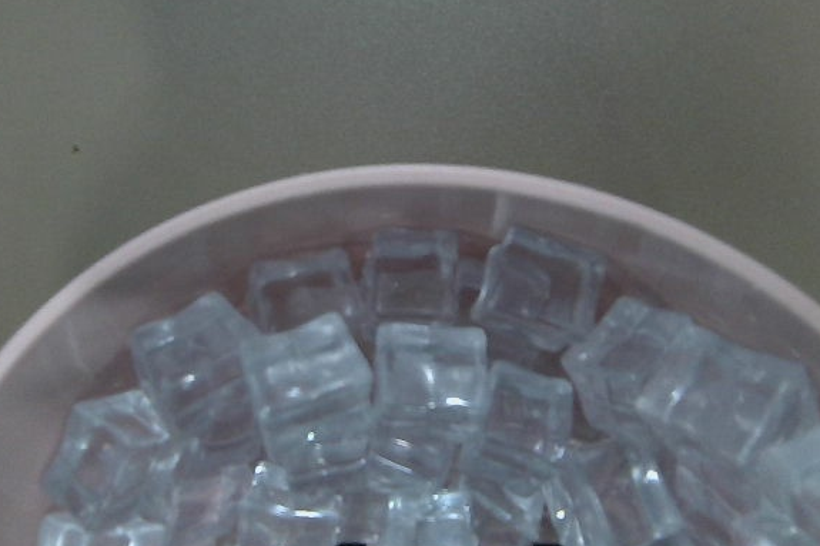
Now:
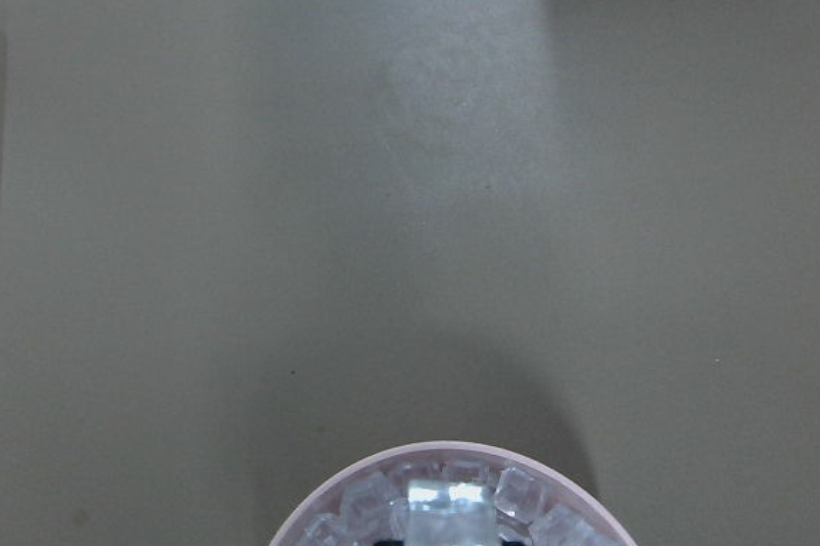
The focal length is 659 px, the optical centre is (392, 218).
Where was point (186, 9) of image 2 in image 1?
out of view
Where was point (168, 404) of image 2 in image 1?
out of view
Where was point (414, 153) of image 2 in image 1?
out of view
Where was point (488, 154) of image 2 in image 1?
out of view
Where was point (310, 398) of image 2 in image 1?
[116, 187]
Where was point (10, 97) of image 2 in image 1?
out of view
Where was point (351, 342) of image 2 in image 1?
[174, 71]
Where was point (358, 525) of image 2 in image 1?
[182, 405]
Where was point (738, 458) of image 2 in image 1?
out of view
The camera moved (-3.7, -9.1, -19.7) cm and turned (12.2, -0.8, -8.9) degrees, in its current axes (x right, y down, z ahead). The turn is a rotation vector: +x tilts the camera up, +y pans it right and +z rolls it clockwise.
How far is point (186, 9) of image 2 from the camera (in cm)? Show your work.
Match in image 1: out of view, so can't triangulate
Estimated depth: about 48.4 cm
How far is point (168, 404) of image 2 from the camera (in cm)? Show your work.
Match in image 1: out of view, so can't triangulate
Estimated depth: about 42.4 cm
